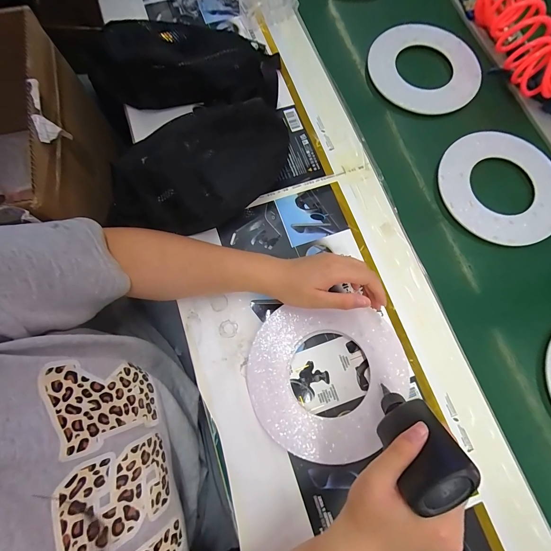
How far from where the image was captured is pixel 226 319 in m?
0.401

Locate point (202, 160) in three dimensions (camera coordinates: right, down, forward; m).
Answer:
(-0.096, -0.151, 0.394)

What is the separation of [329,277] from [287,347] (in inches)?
4.37

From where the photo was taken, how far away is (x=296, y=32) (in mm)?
532

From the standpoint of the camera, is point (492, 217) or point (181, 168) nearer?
point (181, 168)

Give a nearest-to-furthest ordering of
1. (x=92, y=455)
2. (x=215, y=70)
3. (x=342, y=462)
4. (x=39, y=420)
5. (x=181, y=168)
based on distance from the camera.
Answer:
(x=39, y=420) < (x=92, y=455) < (x=342, y=462) < (x=181, y=168) < (x=215, y=70)

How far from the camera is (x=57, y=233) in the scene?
0.296 metres

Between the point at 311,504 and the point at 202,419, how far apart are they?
21.2cm

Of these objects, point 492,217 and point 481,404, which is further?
point 492,217

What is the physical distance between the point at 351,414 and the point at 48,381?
12.05 inches

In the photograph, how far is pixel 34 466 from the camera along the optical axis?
0.660ft

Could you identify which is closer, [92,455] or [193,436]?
[92,455]

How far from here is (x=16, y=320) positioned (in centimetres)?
23.6

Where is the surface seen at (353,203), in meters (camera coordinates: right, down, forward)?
(0.117, -0.107, 0.447)

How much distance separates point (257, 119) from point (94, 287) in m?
0.322

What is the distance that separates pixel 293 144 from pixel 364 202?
0.145 m

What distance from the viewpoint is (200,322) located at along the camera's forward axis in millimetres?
400

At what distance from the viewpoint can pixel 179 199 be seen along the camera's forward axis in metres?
0.417

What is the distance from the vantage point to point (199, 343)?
15.55 inches

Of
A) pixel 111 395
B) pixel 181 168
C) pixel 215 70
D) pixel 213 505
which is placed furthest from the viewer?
pixel 215 70

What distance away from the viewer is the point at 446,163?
1.535 feet

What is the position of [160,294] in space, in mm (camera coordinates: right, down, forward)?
(-149, 25, 387)

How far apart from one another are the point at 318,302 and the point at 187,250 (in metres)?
0.175
